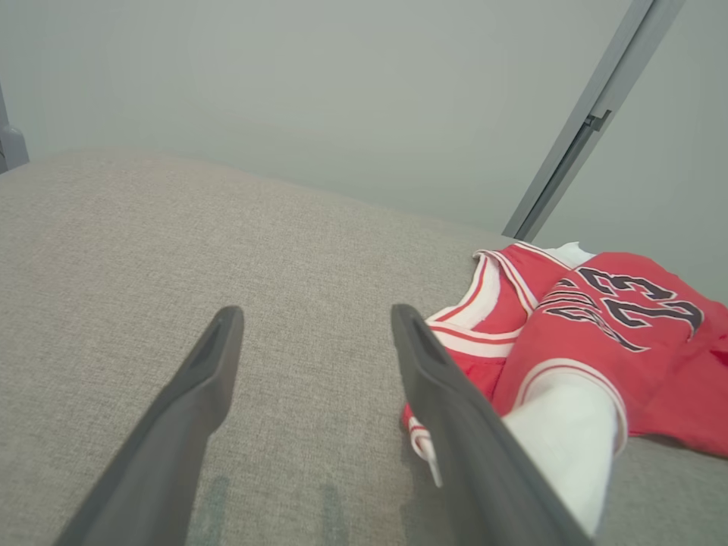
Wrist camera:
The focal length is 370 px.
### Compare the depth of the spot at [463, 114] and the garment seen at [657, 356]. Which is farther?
The spot at [463, 114], it's more distant.

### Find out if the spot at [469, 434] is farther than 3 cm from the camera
yes

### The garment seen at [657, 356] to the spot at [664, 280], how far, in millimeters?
Straight line: 136 mm.

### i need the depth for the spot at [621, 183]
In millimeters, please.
721 mm or so.

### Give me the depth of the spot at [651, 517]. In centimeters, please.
Close to 18.8 cm.

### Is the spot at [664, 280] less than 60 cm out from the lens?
yes

